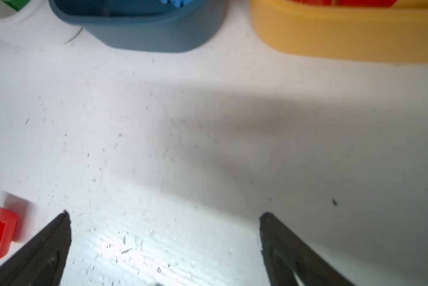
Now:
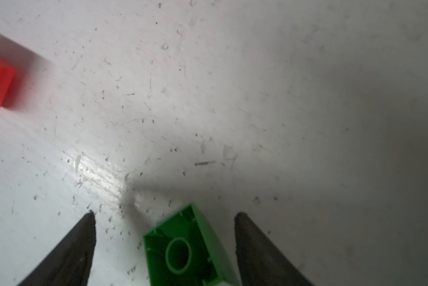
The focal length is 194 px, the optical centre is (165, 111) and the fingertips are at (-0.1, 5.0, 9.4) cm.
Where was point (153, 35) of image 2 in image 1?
[87, 173]
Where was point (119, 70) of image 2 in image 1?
[72, 200]
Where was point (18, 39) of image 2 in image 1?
[18, 194]
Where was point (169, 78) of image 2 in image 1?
[99, 198]
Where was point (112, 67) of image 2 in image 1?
[69, 199]
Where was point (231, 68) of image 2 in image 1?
[130, 184]
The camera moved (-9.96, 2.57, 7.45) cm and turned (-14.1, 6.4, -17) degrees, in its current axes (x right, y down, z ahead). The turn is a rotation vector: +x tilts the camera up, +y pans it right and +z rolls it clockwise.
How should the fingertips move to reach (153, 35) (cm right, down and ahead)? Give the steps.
Match in image 1: (87, 173)
Lens distortion: small
With the camera's turn undone = (87, 173) rotated by (14.1, -6.4, 17) degrees = (56, 97)
Shift in x = 56 - 153 = -97 px
Pixels from centre = 56 - 165 = -109 px
Depth = (focal length * move right - pixels from centre * move ahead) / shift = (194 * (-9.96) - (-109) * 7.45) / (-97) = (-1932.24 - (-812.05)) / (-97) = -1120.19 / (-97) = 11.5 cm
Right of the camera ~ -0.7 cm
Down from the camera ~ -4.2 cm
From the fingertips = (right, down, depth) - fingertips = (-0.7, -4.2, 11.5) - (-0.1, 5.0, 9.4) = (-0.6, -9.2, 2.1) cm
Would closing now pinch that exact spot? no
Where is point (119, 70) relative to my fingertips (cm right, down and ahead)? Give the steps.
Match in image 1: (72, 200)
Lens distortion: small
With the camera's turn undone = (72, 200) rotated by (14.1, -6.4, 17) degrees = (35, 118)
Shift in x = 35 - 119 = -84 px
Pixels from centre = 35 - 165 = -130 px
Depth = (focal length * move right - pixels from centre * move ahead) / shift = (194 * (-9.96) - (-130) * 7.45) / (-84) = (-1932.24 - (-968.5)) / (-84) = -963.74 / (-84) = 11.5 cm
Right of the camera = (x - centre x) * depth / focal length = (119 - 165) * 11.5 / 194 = -2.7 cm
Down from the camera = (y - centre y) * depth / focal length = (70 - 111) * 11.5 / 194 = -2.4 cm
From the fingertips = (right, down, depth) - fingertips = (-2.7, -2.4, 11.5) - (-0.1, 5.0, 9.4) = (-2.6, -7.4, 2.1) cm
Would closing now pinch that exact spot? no
